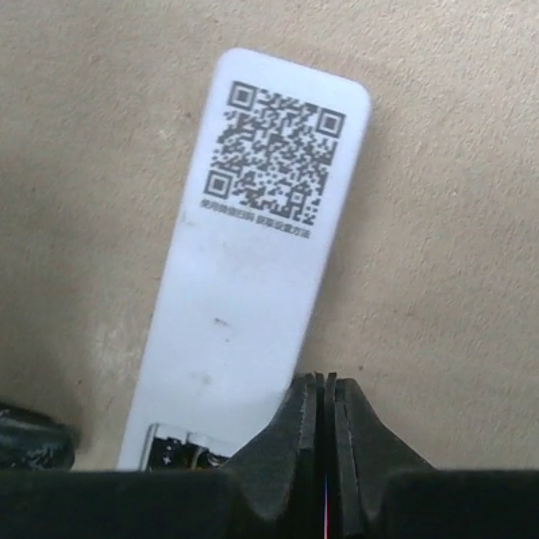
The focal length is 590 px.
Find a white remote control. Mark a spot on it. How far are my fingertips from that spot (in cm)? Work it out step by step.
Where the fingertips would meet: pixel (327, 386), depth ≈ 14.8 cm
White remote control: pixel (287, 111), depth ≈ 12.6 cm
Forward = object depth − fingertip depth = 12.6 − 14.8 = -2.2 cm
Right of the fingertips ≈ -0.8 cm
Down from the fingertips ≈ -6.3 cm
Distance = √(forward² + right² + down²) = √((-2.2)² + (-0.8)² + (-6.3)²) = 6.7 cm
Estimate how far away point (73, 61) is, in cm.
14.3
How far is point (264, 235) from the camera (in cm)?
13.0
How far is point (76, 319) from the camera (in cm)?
15.4
